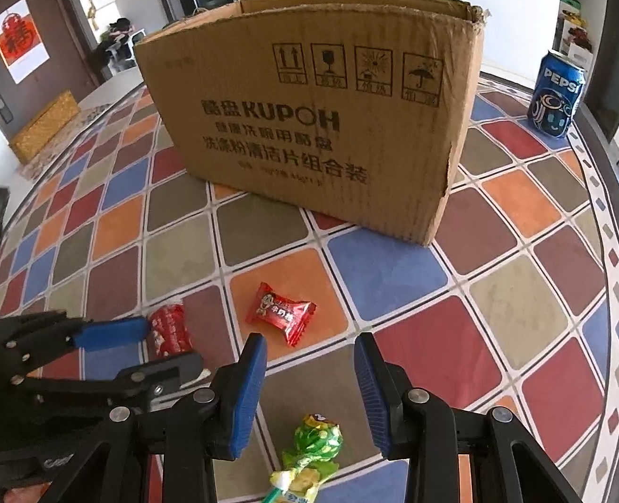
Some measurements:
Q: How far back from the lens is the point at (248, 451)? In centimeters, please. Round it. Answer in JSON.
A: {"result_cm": 14}
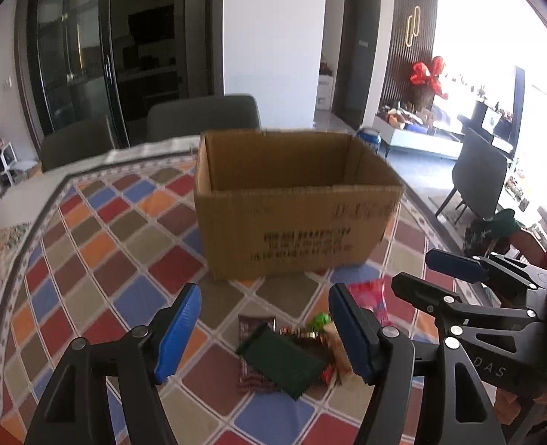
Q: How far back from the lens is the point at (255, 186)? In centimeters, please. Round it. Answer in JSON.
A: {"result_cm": 37}
